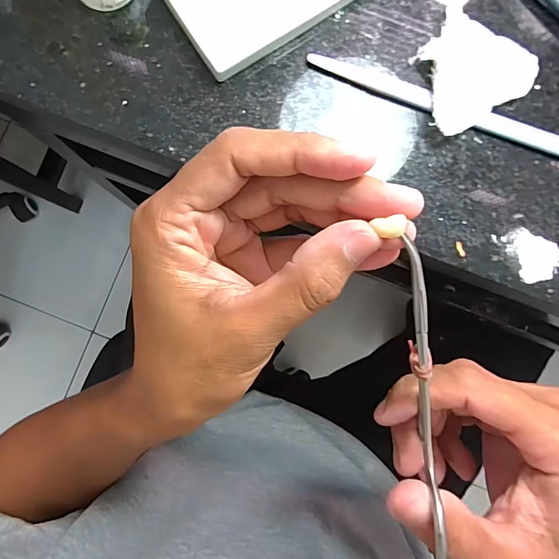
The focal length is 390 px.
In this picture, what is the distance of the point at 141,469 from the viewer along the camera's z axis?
0.30 metres

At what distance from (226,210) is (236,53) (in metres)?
0.09

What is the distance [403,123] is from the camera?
0.664ft

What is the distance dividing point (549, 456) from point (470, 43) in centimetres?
18.3

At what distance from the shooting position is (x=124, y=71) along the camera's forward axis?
0.18m

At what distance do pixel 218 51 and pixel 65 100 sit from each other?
8.2 cm

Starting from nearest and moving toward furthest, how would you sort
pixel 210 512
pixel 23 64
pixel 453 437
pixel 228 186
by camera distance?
pixel 228 186
pixel 23 64
pixel 453 437
pixel 210 512

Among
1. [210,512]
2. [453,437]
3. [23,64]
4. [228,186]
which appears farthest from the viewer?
[210,512]

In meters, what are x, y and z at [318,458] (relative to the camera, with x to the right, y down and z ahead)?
(0.035, 0.179, 0.421)

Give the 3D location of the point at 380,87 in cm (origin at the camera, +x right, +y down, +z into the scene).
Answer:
(5.1, -10.0, 20.0)

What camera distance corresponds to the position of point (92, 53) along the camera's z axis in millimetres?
181

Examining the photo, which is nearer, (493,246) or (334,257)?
(334,257)

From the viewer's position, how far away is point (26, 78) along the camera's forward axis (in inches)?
6.95

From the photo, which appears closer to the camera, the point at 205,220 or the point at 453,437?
the point at 205,220

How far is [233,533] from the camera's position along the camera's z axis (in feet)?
0.84

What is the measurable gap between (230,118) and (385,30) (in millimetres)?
94

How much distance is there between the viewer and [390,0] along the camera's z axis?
0.20 metres

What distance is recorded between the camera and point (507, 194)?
8.24 inches

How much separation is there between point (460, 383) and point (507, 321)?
0.21 m

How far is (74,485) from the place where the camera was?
0.23m

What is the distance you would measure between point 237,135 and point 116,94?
0.11 m

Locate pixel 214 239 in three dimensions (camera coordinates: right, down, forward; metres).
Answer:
(-0.025, -0.016, 0.146)
